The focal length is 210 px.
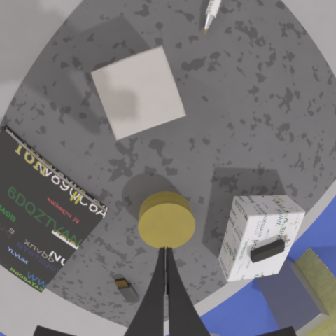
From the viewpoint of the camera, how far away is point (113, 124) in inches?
4.33

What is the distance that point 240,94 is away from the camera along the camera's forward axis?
14.9 cm

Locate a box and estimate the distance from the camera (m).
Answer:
[257,231], 0.152 m

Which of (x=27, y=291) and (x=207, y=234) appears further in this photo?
(x=27, y=291)

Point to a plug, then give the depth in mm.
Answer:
(268,250), 151 mm

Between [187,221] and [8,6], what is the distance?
0.253 meters

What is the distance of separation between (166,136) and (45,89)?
0.106 m

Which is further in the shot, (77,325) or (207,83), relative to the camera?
(77,325)

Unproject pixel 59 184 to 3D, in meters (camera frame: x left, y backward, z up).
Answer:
(0.089, -0.154, -0.014)

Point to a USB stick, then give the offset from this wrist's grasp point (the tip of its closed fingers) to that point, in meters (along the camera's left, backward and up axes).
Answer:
(127, 290), offset (0.045, -0.095, -0.092)

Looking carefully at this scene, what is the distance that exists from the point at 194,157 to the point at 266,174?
71 mm

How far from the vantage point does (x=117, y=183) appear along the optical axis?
0.547 ft

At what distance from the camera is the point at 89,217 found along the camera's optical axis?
166 millimetres

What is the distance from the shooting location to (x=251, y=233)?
15.2 cm

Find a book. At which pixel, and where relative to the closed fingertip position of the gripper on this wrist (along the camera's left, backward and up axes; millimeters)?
[31,212], offset (127, -53, 5)

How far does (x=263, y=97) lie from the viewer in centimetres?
15.1

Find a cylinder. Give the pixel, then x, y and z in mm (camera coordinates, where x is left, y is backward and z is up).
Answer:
(166, 219), at (1, -157, -41)

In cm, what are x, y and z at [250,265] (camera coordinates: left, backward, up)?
(-7.6, -16.6, -9.0)

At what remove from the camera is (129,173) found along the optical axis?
0.165 metres

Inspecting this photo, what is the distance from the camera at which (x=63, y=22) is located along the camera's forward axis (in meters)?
0.120

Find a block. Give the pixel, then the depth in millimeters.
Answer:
(138, 92), 105 millimeters

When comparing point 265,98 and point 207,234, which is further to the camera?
point 207,234

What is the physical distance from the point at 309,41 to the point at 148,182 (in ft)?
0.655
